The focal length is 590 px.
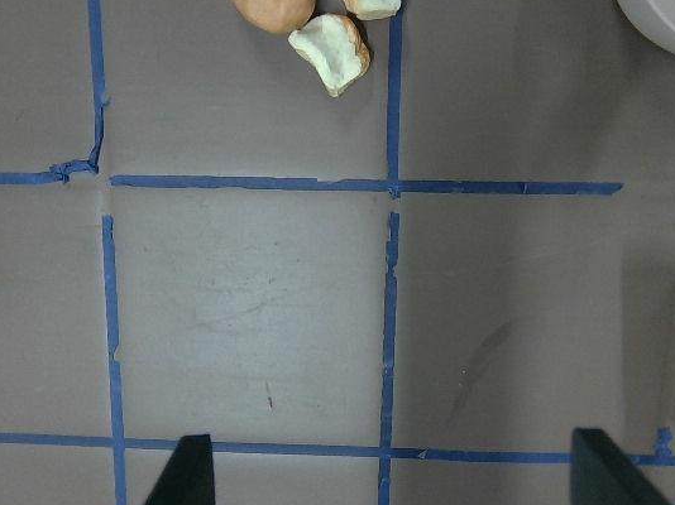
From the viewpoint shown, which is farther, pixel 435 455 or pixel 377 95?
pixel 435 455

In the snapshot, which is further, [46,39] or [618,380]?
[618,380]

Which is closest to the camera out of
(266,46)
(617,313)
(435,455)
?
(266,46)

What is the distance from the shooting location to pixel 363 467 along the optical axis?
531 millimetres

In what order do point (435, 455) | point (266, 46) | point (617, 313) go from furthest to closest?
point (435, 455)
point (617, 313)
point (266, 46)

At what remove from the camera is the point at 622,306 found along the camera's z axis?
491mm

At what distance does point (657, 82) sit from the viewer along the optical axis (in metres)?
0.46

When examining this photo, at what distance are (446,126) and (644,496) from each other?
0.39 meters

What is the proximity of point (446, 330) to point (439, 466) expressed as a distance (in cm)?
12.7

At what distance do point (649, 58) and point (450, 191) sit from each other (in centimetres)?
18.4

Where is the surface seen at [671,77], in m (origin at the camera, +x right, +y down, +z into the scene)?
(0.263, -0.138, 0.454)

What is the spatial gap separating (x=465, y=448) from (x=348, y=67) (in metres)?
0.34

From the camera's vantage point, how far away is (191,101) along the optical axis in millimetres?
472

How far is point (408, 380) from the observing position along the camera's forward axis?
1.682ft

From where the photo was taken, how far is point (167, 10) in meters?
0.46

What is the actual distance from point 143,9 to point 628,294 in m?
0.46

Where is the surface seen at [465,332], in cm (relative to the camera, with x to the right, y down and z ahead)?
(10.9, 6.8, 50.2)

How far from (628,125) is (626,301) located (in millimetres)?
145

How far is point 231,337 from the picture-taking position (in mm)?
511

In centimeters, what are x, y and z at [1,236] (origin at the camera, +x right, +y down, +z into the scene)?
(-28.6, -1.4, 50.1)

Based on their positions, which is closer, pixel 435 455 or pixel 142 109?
pixel 142 109

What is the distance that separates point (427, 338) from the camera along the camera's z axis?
0.50m

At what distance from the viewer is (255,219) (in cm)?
48.9
